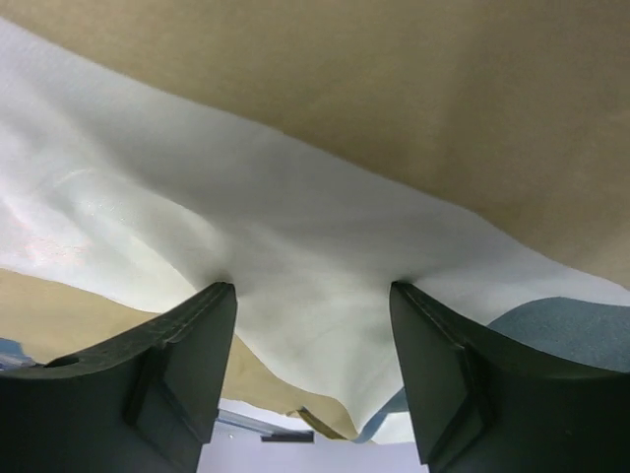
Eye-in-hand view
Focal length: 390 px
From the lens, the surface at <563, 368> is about 6.4 centimeters away.
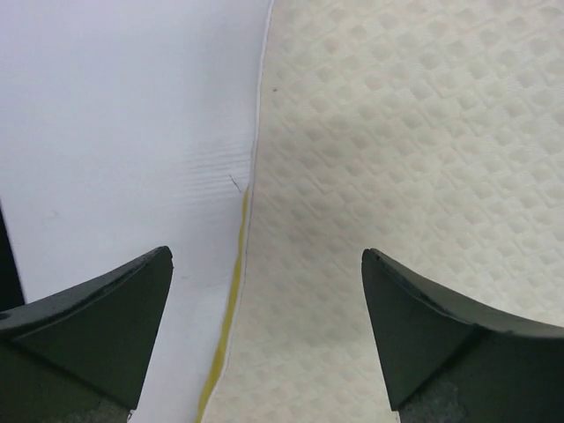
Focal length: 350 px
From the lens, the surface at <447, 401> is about 7.5 centimeters away.
